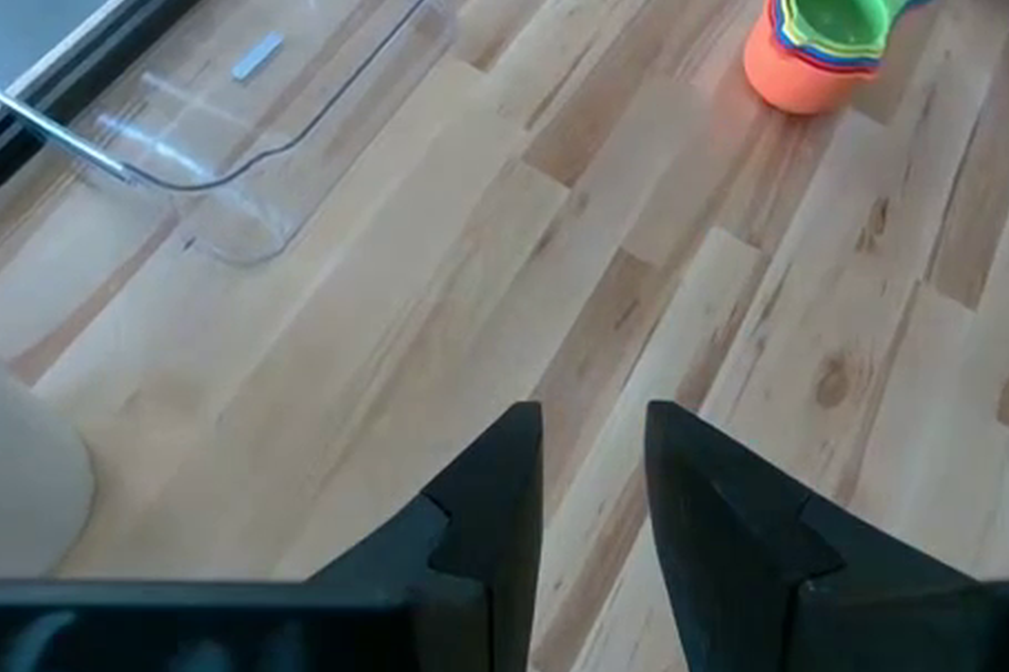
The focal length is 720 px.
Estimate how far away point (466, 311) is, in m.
0.42
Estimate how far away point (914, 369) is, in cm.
44.6
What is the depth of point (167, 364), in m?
0.38
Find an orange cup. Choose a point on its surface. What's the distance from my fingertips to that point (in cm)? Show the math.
Where the fingertips would meet: at (603, 437), depth ≈ 11.0 cm
Orange cup: at (790, 83), depth ≈ 47.0 cm
Forward = object depth − fingertip depth = 47.0 − 11.0 = 36.0 cm
Right of the fingertips ≈ 15.6 cm
Down from the fingertips ≈ -16.9 cm
Distance = √(forward² + right² + down²) = √(36.0² + 15.6² + (-16.9)²) = 42.7 cm
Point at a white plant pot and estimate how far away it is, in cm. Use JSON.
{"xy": [12, 513], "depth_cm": 26.9}
